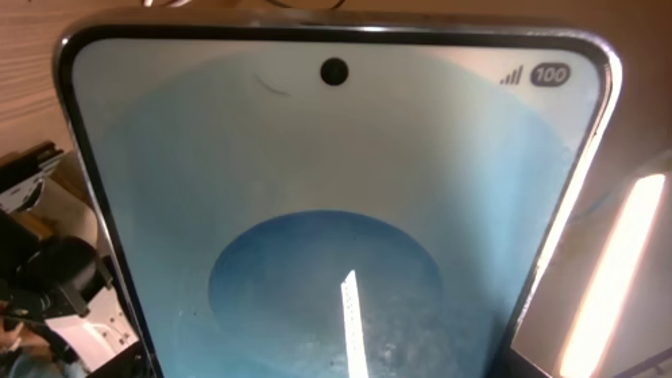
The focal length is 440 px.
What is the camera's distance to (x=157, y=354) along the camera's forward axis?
83 millimetres

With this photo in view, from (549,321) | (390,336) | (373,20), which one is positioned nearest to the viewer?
(373,20)

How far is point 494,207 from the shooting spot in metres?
0.066

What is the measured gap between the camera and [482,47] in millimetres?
55

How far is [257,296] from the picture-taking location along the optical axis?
7.4cm

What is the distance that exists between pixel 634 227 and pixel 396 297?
8.167 feet

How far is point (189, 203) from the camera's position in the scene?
6.5cm

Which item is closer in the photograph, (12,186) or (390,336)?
(390,336)

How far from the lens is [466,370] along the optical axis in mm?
83

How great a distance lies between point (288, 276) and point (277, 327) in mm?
12

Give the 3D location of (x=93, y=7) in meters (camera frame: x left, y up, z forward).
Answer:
(0.224, 0.167, 0.401)

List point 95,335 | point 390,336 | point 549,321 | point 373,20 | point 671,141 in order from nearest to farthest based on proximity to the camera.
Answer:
1. point 373,20
2. point 390,336
3. point 95,335
4. point 671,141
5. point 549,321

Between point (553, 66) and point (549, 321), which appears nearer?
point (553, 66)

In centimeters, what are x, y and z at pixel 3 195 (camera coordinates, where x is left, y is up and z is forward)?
(37.6, -0.7, 47.8)

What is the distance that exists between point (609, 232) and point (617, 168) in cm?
154.9

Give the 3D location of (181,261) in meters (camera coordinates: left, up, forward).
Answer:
(0.025, -0.012, 0.070)

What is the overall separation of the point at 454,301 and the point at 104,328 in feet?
1.655

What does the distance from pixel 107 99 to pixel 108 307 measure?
0.504 m

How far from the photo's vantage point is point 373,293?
74mm

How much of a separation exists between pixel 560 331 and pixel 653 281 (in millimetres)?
603

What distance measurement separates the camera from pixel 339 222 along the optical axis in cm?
6.7

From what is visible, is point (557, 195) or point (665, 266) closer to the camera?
point (557, 195)

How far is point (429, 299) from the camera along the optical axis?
74 millimetres
